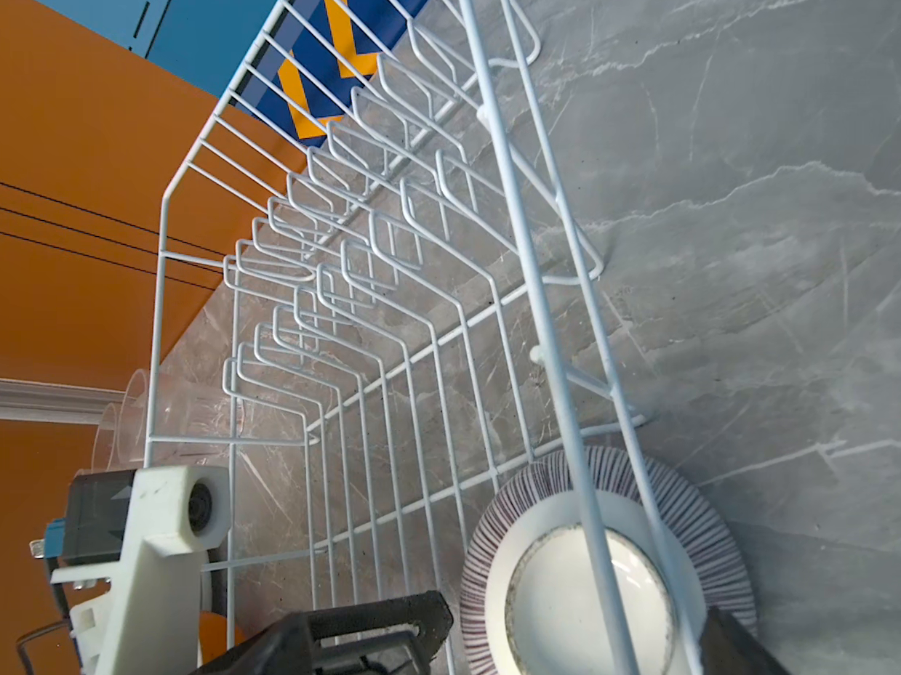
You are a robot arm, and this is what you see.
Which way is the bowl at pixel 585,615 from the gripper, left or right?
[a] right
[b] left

a

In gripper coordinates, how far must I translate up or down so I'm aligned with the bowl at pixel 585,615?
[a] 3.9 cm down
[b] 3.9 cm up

a

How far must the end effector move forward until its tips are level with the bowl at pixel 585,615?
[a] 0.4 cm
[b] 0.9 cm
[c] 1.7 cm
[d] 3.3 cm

d

